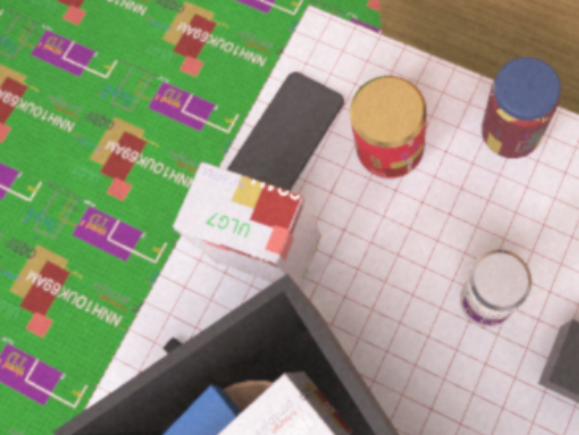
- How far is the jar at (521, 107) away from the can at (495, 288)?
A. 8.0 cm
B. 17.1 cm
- B
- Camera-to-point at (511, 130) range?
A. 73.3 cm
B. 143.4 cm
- A
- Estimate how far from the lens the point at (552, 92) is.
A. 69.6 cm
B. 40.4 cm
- A
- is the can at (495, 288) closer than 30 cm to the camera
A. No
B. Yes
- A
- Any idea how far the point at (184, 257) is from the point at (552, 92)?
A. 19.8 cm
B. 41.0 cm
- B
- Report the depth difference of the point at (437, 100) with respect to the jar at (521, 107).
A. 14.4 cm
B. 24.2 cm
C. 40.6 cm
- A
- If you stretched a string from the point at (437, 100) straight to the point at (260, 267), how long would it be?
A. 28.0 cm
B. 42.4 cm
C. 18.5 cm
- A
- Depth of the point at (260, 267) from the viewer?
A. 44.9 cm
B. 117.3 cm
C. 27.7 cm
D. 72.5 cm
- D
